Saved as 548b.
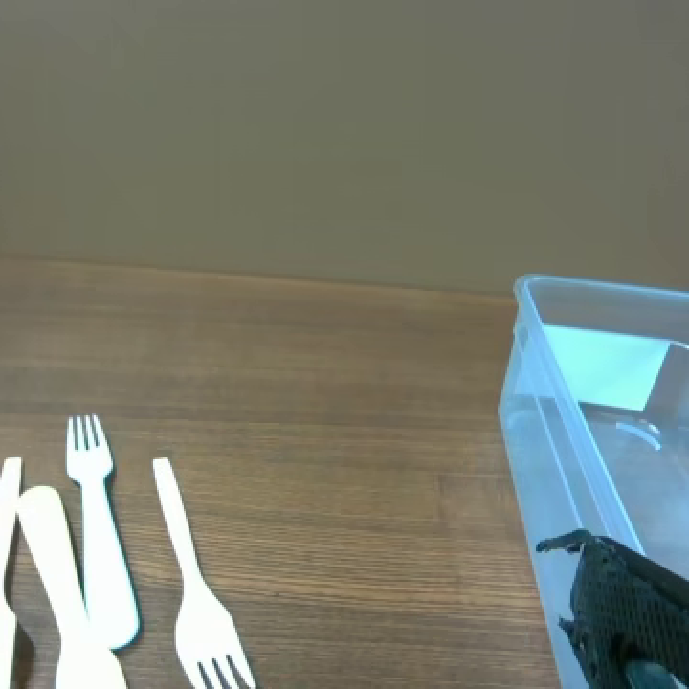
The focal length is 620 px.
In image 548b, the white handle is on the left.
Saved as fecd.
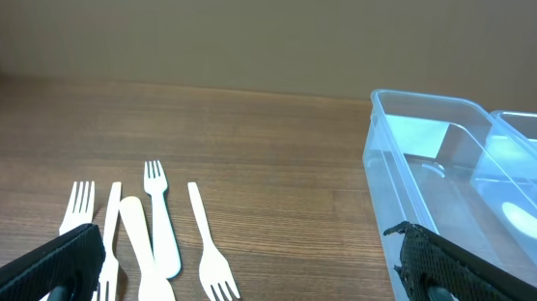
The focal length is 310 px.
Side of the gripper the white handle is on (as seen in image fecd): left
